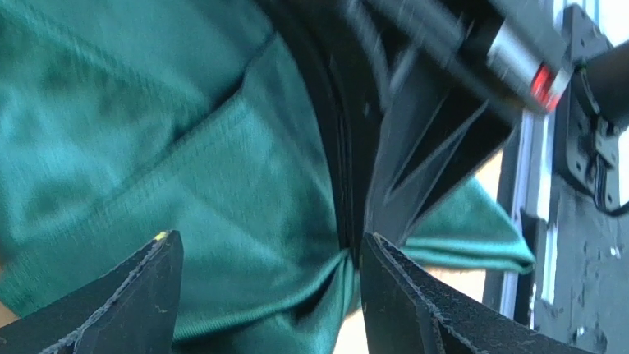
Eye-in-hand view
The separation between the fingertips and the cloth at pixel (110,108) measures three inches.
